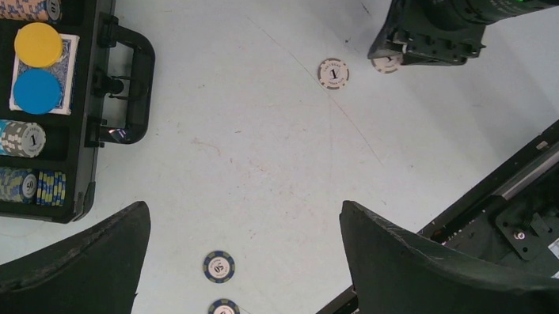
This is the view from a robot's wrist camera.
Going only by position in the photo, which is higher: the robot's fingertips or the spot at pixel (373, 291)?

The robot's fingertips

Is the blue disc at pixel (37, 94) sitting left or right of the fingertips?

Left

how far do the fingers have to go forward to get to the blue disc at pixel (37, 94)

21.8 centimetres

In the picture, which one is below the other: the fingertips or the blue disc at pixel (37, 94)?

The fingertips

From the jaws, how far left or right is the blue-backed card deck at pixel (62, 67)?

Left: 20.5 centimetres

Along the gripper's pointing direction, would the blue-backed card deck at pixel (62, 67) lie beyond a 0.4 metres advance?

No

